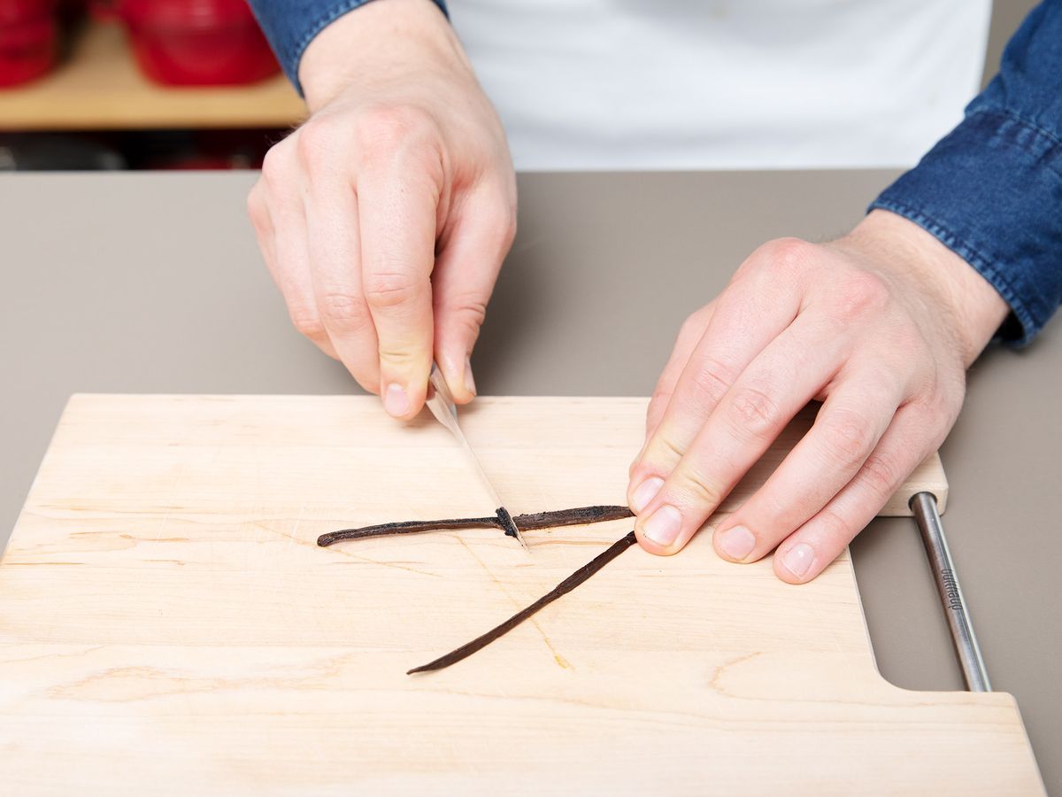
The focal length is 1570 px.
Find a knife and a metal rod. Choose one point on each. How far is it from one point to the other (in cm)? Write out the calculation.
Knife: at (450, 421), depth ≈ 59.4 cm
Metal rod: at (950, 591), depth ≈ 53.6 cm
Difference in the image plane ≈ 18.3 cm
Depth difference = 59.4 − 53.6 = 5.8 cm
Distance = √(difference in the image plane² + depth difference²) = √(18.3² + 5.8²) = 19.2 cm
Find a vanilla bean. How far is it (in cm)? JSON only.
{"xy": [483, 522], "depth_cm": 56.3}
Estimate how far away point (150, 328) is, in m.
0.676
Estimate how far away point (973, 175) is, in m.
0.627
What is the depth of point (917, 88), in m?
0.799
